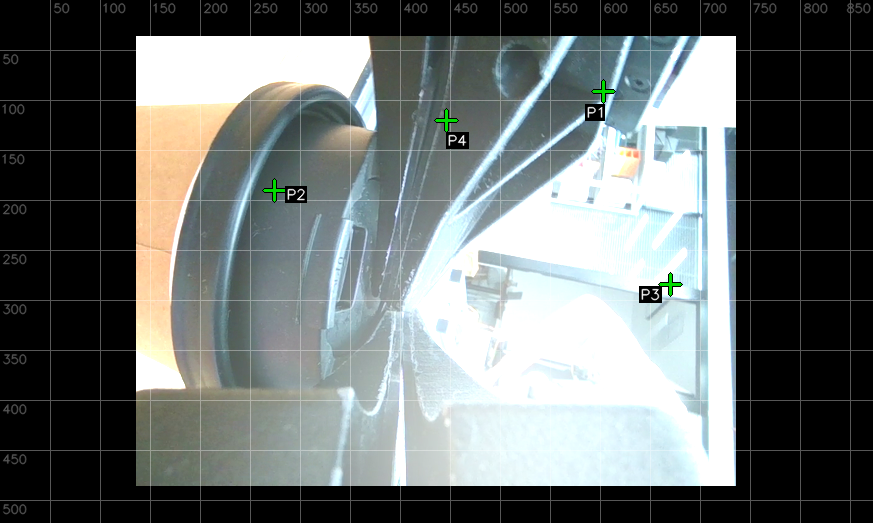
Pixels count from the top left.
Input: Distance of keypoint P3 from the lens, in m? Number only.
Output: 4.06
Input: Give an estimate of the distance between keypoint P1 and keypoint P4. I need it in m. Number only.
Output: 0.04
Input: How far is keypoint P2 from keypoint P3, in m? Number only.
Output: 4.59
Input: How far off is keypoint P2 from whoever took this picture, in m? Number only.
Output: 0.08
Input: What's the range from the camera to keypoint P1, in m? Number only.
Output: 0.10
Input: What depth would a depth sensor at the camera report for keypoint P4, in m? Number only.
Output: 0.08
